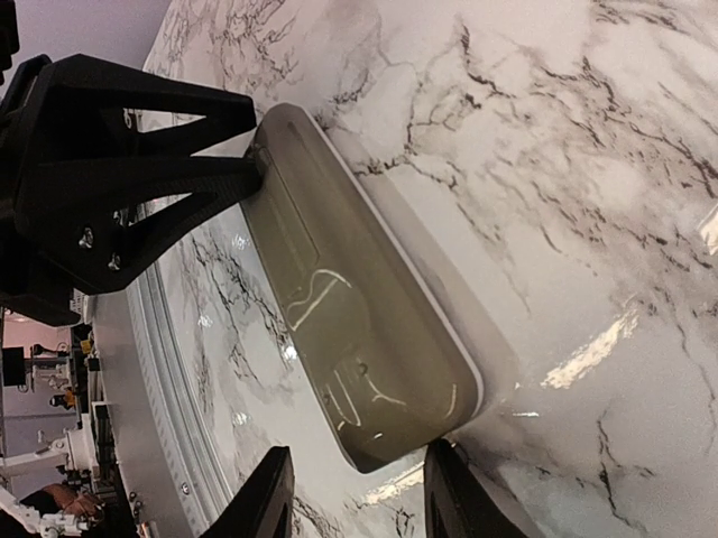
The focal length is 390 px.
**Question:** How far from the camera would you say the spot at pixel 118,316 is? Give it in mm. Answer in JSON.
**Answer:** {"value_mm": 456}

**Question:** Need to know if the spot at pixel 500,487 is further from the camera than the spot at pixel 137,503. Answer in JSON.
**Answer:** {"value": false}

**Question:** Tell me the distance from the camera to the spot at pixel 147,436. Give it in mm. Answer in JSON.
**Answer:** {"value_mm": 351}

